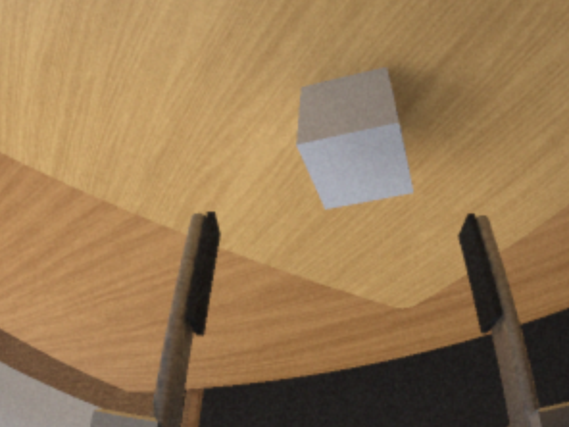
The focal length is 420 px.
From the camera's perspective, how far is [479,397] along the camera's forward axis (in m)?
0.522

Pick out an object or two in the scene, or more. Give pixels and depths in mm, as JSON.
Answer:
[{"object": "block", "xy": [352, 139], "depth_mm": 155}]

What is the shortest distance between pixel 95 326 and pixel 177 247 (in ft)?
0.752

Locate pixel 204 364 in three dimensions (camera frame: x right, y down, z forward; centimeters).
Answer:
(-9.9, 18.8, 49.8)

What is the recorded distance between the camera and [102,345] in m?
0.493

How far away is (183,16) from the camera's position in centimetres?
16.0

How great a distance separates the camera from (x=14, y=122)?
0.211 m

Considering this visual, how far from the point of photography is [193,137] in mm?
212

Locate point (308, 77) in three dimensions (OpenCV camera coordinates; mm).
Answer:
(10, -60, 180)

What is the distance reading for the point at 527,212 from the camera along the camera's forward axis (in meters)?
0.239

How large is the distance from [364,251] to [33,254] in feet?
0.927

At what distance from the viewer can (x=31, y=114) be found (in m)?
0.206

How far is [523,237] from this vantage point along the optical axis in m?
0.263
